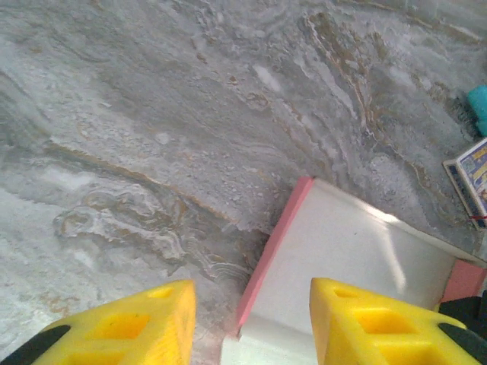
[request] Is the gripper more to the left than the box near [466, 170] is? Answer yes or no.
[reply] yes
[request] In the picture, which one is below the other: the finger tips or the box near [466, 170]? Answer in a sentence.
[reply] The finger tips appear below the box near [466, 170] in the picture.
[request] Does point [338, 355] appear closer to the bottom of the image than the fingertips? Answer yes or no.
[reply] Yes.
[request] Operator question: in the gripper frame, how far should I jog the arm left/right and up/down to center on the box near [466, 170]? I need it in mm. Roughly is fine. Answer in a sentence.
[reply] Move the gripper 228 millimeters to the right and 52 millimeters down.
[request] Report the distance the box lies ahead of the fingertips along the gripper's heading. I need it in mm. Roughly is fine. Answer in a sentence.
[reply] In the pointing direction, the distance still to close between the jaws and the box is 223 millimeters.
